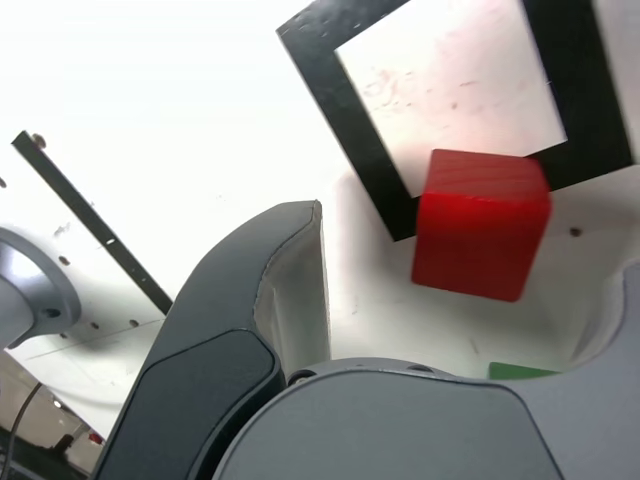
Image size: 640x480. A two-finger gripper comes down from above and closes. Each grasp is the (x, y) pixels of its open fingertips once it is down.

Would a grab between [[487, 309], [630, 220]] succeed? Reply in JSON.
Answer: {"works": false, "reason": "slips"}

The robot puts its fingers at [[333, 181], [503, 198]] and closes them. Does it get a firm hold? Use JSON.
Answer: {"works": false, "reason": "finger_hits_object"}

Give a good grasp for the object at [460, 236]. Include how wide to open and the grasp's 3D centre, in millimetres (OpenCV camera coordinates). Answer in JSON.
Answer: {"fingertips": [[394, 196], [556, 220]], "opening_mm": 61, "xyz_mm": [61, -13, 154]}

